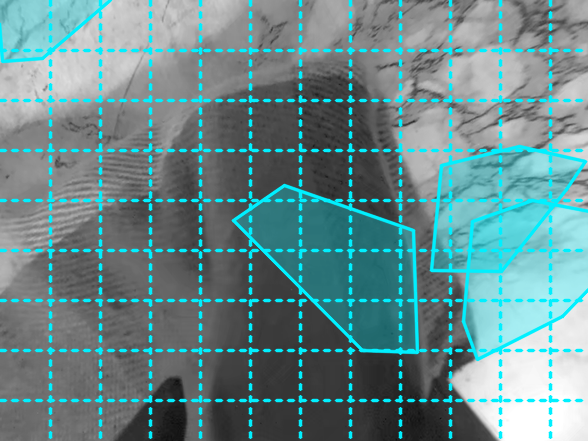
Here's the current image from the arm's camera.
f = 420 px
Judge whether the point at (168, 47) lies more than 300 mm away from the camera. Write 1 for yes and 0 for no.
0
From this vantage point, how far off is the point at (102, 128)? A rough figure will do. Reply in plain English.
The point at (102, 128) sits about 205 mm away.
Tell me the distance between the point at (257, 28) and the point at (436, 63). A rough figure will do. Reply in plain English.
Approximately 80 mm.
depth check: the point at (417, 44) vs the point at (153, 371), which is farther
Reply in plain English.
I'd go with the point at (417, 44).
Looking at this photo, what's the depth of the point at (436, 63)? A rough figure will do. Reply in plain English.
About 167 mm.
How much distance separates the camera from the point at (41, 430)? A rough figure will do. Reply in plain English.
It's roughly 148 mm from the lens.
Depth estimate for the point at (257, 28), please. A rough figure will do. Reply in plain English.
Maybe 183 mm.
